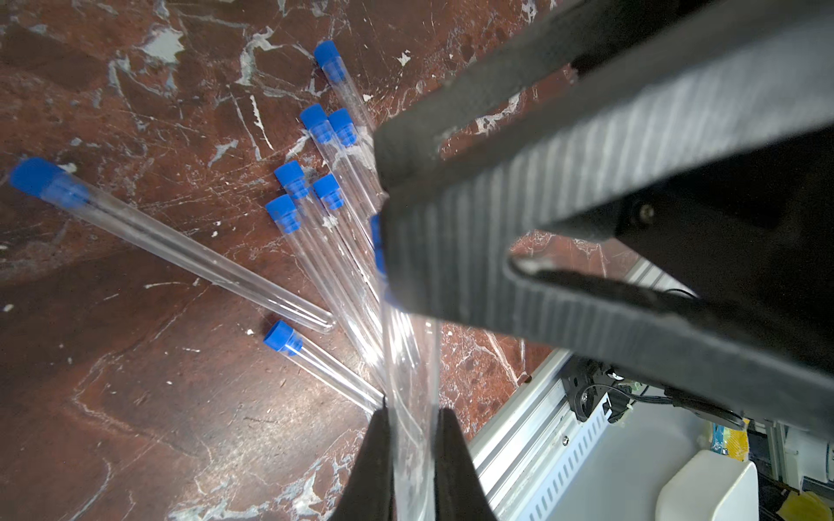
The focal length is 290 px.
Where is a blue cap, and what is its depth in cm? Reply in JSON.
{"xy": [282, 339], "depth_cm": 17.8}
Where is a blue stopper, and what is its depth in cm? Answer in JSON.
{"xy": [328, 190], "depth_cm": 19.4}
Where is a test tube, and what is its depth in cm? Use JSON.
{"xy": [97, 209], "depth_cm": 14.3}
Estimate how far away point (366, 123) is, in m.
0.220
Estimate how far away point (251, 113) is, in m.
0.182
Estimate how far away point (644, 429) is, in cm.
44.3
